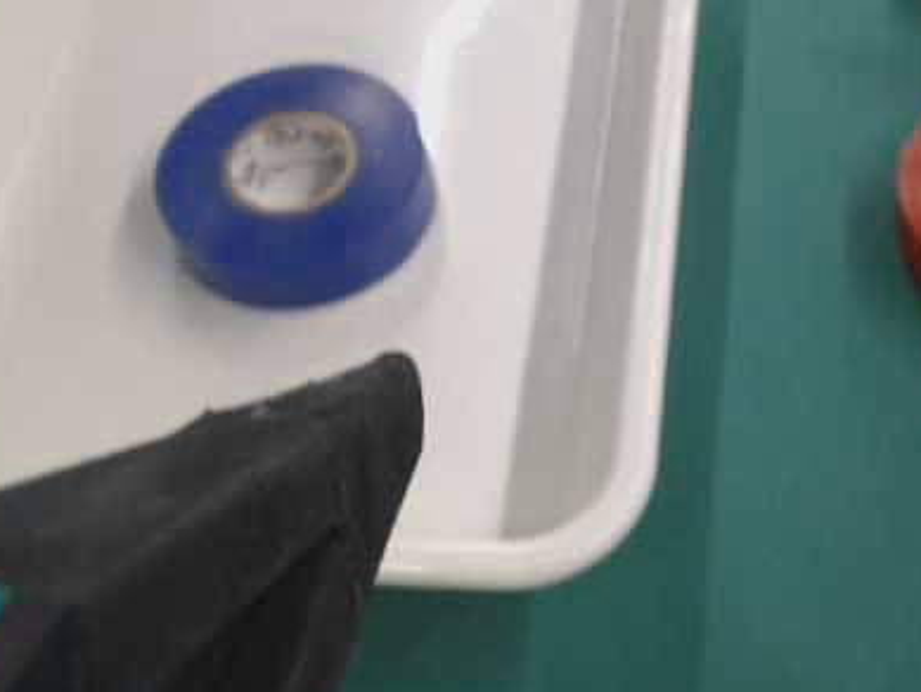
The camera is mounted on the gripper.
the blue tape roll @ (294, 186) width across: 0.072 meters.
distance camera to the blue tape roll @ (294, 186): 0.432 meters.
